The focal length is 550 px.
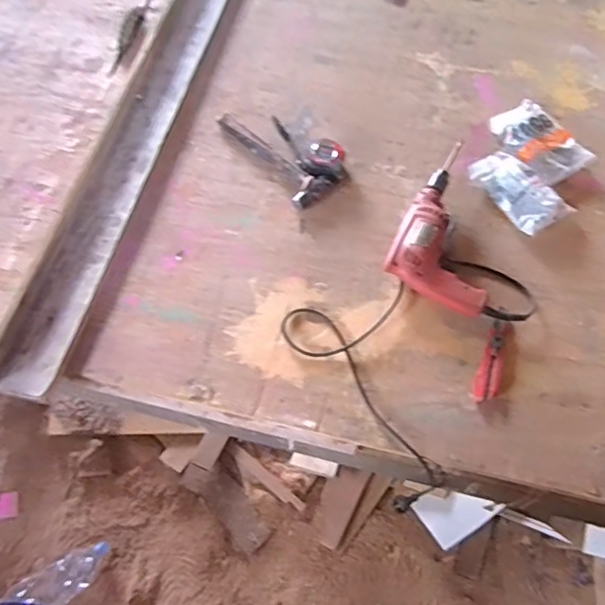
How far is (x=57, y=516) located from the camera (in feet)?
4.86

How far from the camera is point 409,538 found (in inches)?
55.95

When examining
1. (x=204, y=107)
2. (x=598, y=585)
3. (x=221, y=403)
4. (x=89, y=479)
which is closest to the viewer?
(x=221, y=403)

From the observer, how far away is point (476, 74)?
113.6 centimetres

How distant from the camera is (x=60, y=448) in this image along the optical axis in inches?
60.37

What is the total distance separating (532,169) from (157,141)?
2.184 feet

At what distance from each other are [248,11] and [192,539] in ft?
4.20

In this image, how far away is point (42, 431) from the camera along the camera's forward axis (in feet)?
5.02

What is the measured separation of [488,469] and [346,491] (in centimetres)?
78.7

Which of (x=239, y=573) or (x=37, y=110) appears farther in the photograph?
(x=239, y=573)

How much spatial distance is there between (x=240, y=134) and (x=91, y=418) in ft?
3.07

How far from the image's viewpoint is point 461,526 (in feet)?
4.49

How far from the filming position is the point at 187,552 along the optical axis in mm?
1446

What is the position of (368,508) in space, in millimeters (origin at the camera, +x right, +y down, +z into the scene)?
(182, 567, 1457)

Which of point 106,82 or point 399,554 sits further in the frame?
point 399,554

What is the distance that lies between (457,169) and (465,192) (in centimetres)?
4.7

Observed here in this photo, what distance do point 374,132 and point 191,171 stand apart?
349 millimetres

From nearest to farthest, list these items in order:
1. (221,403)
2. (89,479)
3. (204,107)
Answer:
(221,403) < (204,107) < (89,479)

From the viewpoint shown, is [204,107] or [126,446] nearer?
[204,107]

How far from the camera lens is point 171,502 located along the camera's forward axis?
1.49 metres

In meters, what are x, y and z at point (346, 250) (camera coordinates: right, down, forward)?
(0.075, -0.084, 0.935)

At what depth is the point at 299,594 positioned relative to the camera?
1.40 meters

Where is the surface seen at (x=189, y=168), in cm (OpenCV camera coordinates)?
(-19.5, -23.0, 99.9)
